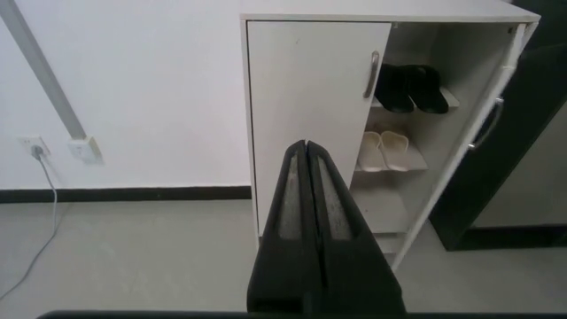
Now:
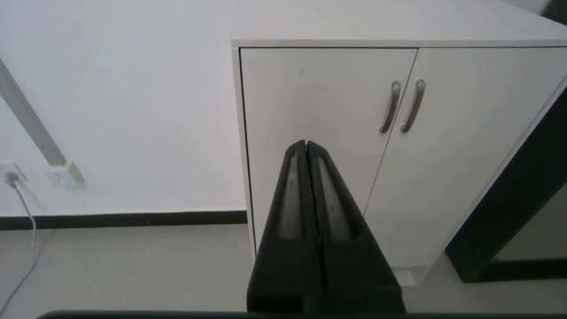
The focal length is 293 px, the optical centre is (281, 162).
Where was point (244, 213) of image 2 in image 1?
[249, 188]
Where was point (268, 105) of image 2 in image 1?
[270, 71]
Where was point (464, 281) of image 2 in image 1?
[447, 249]
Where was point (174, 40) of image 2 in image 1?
[188, 23]
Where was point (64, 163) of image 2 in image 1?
[84, 137]
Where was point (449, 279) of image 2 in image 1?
[434, 248]
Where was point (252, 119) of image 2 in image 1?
[256, 83]
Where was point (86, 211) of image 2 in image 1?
[102, 185]
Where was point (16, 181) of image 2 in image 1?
[41, 154]
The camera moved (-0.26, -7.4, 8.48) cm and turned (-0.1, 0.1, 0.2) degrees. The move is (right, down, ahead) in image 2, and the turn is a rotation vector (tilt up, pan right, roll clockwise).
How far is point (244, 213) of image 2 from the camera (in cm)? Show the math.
Match in image 1: (249, 188)
Lens distortion: small
Without the rotation = (249, 188) rotated by (0.1, -0.1, -0.2) degrees = (249, 188)
Parallax in y = 188 - 213 = -25 px
Pixels from centre = 188 - 162 = 26 px
Depth = (focal length * move down - pixels from centre * move ahead) / parallax = (293 * (-7.4) - 26 * 8.48) / (-25) = (-2168.2 - 220.48) / (-25) = -2388.68 / (-25) = 95.5 cm
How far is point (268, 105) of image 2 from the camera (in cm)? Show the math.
Match in image 1: (270, 71)
Lens distortion: small
Without the rotation = (270, 71) rotated by (0.1, -0.1, -0.2) degrees = (269, 70)
Parallax in y = 70 - 105 = -35 px
Pixels from centre = 70 - 162 = -92 px
Depth = (focal length * move down - pixels from centre * move ahead) / parallax = (293 * (-7.4) - (-92) * 8.48) / (-35) = (-2168.2 - (-780.16)) / (-35) = -1388.04 / (-35) = 39.7 cm
